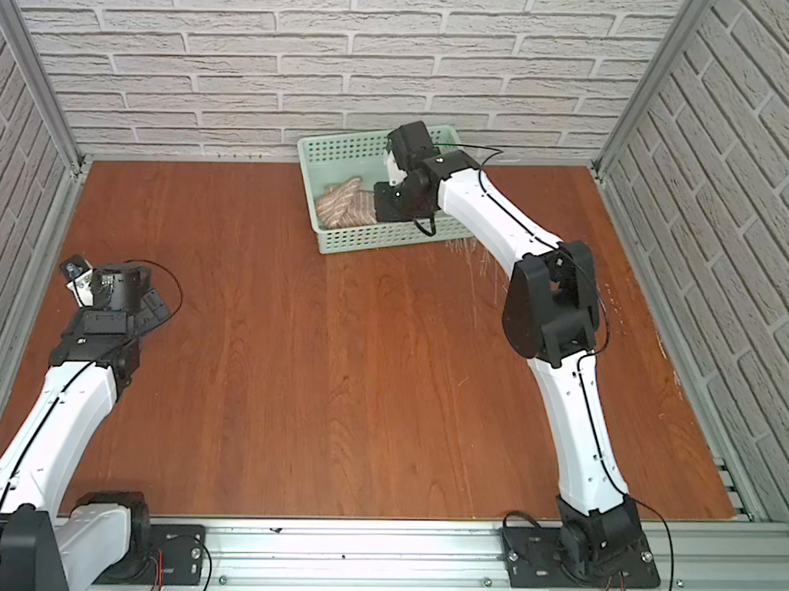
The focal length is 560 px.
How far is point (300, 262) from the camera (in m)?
1.07
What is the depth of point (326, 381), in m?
0.92
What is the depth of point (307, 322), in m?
0.98
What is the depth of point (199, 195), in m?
1.17
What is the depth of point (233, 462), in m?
0.84
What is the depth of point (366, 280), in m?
1.04
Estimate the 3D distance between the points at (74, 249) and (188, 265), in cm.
22.8
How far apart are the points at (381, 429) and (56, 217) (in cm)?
80.2
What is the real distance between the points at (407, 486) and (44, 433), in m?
0.54
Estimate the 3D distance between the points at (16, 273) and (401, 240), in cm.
73.1
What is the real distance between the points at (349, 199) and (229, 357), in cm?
38.5
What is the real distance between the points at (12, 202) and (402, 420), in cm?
79.3
